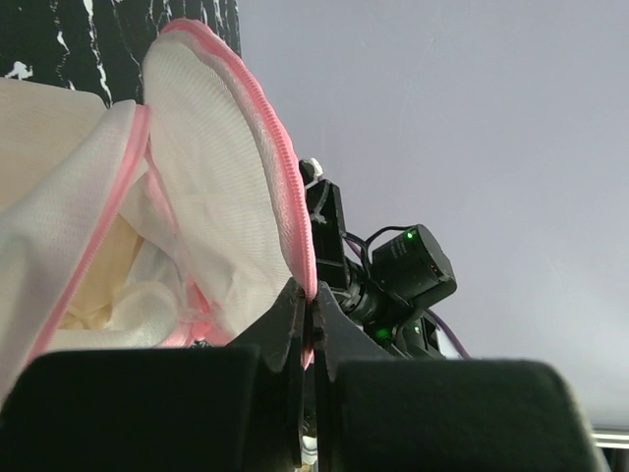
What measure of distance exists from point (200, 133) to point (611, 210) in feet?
2.587

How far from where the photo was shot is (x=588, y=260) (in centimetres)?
72.1

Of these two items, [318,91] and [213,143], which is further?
[318,91]

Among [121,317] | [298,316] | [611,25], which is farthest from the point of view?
[611,25]

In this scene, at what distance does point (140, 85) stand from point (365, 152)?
45.6 centimetres

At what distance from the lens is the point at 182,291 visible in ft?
0.806

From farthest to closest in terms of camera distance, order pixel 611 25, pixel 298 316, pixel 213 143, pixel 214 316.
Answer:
1. pixel 611 25
2. pixel 214 316
3. pixel 213 143
4. pixel 298 316

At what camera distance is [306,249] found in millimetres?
126

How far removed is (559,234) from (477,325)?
0.237 meters

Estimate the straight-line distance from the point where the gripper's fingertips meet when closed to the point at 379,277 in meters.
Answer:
0.203

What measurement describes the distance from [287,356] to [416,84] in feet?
2.340

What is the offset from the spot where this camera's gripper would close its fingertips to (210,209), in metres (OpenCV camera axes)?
(-0.052, -0.035, 0.049)

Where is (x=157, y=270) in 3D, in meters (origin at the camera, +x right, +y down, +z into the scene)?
(-0.104, 0.021, 0.252)

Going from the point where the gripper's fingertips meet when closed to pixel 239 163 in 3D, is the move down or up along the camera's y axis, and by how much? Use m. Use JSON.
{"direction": "up", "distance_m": 0.052}

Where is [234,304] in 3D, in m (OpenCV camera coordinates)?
(-0.045, 0.036, 0.212)

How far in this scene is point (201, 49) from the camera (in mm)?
134

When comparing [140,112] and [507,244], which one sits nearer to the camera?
[140,112]

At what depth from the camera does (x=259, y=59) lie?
71.1 cm

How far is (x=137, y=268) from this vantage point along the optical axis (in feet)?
0.834

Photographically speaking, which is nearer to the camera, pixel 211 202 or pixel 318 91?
pixel 211 202

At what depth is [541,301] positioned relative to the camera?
75.4cm

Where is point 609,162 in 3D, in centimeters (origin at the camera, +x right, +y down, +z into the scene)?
(52.2, -13.7, 67.3)

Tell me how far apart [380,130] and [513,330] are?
48.7 centimetres

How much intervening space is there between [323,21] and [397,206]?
0.364 meters

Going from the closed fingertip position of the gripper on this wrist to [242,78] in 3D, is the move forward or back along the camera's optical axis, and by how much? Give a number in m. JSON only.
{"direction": "back", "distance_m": 0.029}

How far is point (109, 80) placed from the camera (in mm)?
308

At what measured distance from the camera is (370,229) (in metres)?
0.758
